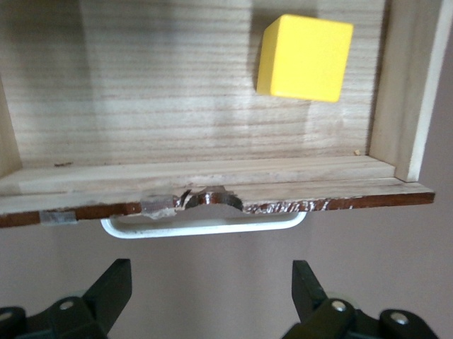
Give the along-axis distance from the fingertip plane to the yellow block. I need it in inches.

0.9 inches from the fingertips.

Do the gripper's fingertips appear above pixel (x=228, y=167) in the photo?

No.

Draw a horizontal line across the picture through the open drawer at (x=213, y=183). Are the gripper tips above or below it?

The gripper tips appear below the open drawer at (x=213, y=183) in the picture.

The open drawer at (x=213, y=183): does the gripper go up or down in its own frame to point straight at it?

You'd move up.

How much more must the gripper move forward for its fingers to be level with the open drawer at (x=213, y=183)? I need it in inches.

1.7 inches ahead.

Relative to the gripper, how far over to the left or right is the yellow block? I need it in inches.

2.3 inches to the right, approximately.

